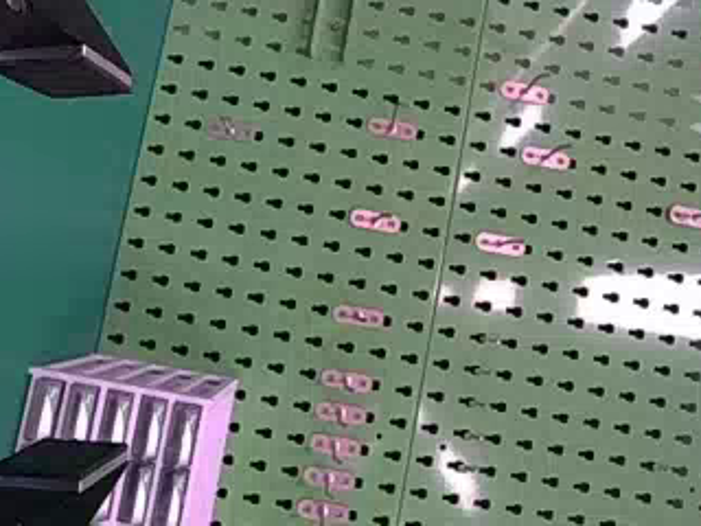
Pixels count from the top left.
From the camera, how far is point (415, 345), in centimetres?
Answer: Roughly 73.0 cm
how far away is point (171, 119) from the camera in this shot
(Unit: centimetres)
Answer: Roughly 74.8 cm
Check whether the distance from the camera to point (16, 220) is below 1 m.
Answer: Yes
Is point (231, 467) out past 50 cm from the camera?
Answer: Yes
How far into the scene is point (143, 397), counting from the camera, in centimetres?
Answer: Roughly 57.9 cm
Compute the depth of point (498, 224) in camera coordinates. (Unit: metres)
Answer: Roughly 0.744 m
